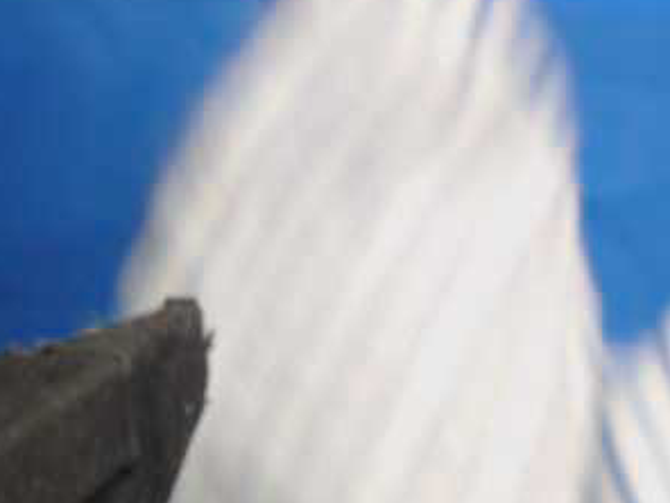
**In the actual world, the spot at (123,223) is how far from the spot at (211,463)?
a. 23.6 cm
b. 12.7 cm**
b

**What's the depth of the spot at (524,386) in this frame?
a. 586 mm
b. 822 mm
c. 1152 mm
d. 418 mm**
a

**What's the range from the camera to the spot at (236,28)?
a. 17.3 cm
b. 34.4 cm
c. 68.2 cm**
c

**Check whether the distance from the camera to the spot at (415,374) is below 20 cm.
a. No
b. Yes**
a

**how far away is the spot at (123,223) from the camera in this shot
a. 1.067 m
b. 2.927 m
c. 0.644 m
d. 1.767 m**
c

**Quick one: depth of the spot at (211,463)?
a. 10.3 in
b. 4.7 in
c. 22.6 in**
c

